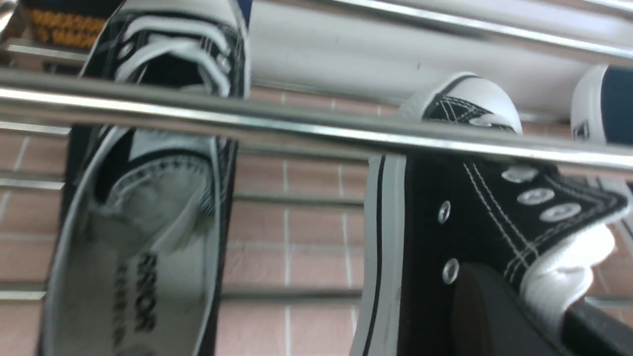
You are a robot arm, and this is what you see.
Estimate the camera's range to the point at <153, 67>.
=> Looks like 21.4 cm.
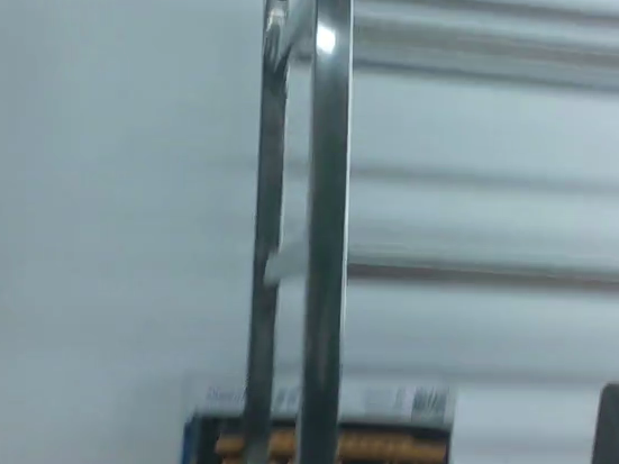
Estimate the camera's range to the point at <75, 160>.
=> Looks like 90.6 cm.
